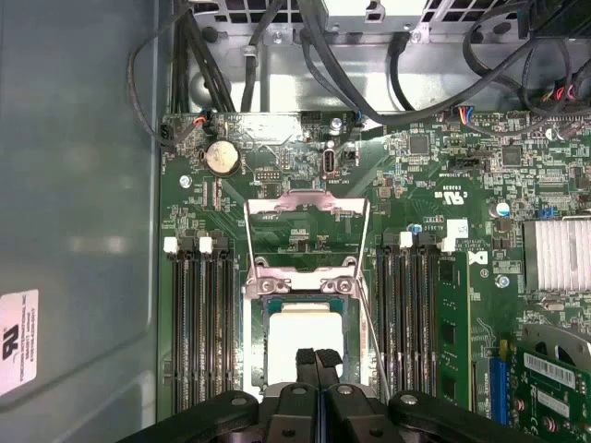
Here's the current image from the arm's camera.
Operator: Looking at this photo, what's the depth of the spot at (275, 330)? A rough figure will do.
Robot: around 0.21 meters
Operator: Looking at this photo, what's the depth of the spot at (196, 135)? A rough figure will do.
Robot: around 0.23 meters
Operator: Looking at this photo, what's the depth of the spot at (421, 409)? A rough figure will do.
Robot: around 0.10 meters
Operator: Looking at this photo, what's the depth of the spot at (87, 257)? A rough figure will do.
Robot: around 0.15 meters
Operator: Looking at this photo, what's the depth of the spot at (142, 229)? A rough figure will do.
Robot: around 0.21 meters
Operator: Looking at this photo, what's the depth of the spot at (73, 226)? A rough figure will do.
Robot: around 0.15 meters
